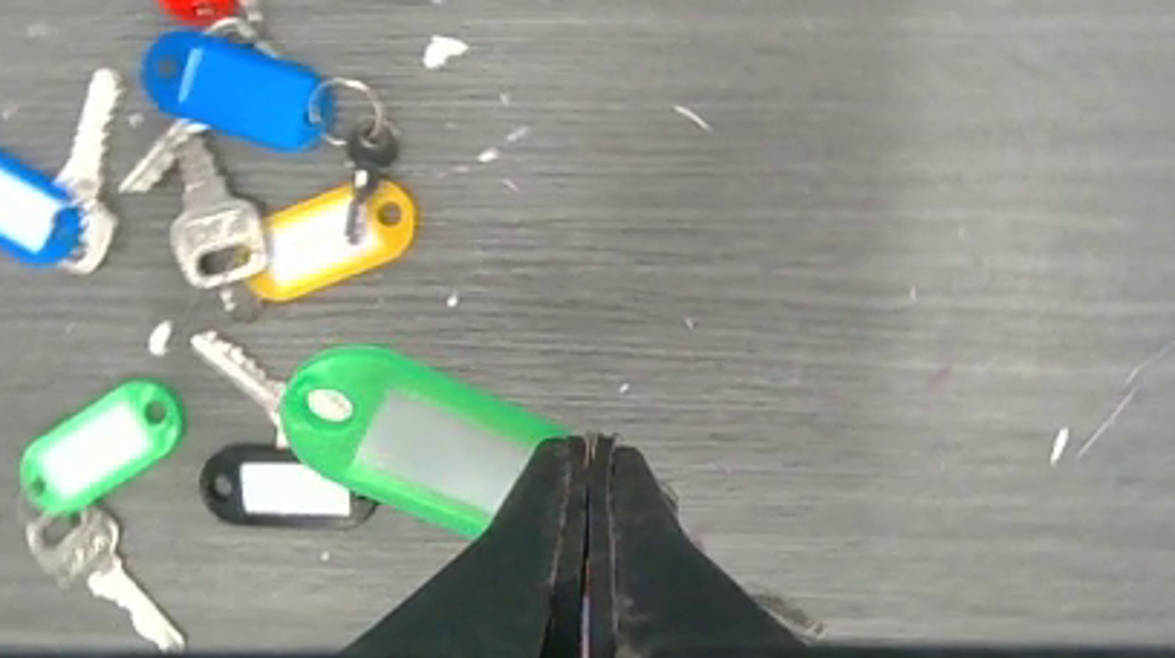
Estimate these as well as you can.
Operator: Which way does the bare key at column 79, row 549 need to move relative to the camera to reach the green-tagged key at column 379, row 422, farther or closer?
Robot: Closer.
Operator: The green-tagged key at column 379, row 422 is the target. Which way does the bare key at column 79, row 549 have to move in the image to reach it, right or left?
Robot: Right.
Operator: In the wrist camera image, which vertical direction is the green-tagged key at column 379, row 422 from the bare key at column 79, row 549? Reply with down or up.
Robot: Up.
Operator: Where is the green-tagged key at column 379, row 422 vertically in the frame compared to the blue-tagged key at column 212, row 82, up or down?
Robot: Down.
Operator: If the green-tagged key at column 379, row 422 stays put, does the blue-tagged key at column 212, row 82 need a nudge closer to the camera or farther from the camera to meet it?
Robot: Closer.
